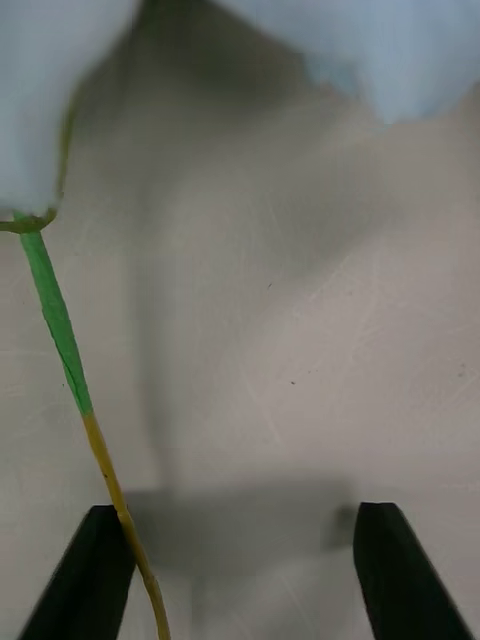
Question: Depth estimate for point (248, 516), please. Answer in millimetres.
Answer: about 104 millimetres

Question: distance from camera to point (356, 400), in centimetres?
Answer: about 10.0 centimetres

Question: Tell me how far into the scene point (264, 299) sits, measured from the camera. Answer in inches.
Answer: about 3.8 inches

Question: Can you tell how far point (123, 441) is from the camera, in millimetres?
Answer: about 101 millimetres

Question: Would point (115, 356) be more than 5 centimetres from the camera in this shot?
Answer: yes

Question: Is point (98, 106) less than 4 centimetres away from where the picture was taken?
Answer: no

